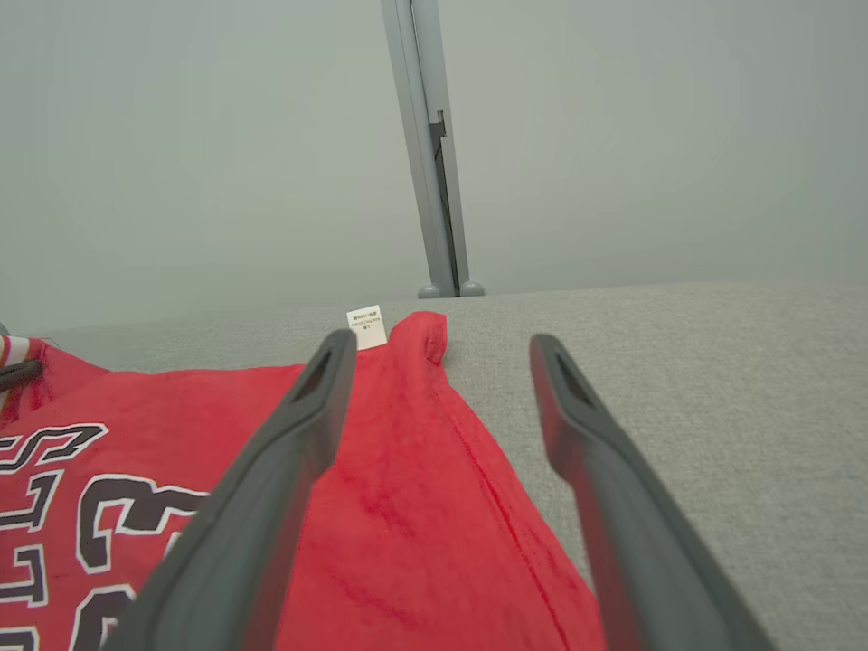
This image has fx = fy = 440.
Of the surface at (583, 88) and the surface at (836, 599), the surface at (583, 88) is higher.
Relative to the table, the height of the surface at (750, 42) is 7.0 inches.
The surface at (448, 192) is 1.2 inches above the table.
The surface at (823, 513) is 0.0 inches above the table.
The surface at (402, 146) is 4.0 inches above the table.
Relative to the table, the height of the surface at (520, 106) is 5.3 inches.
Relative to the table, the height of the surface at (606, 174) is 1.5 inches.
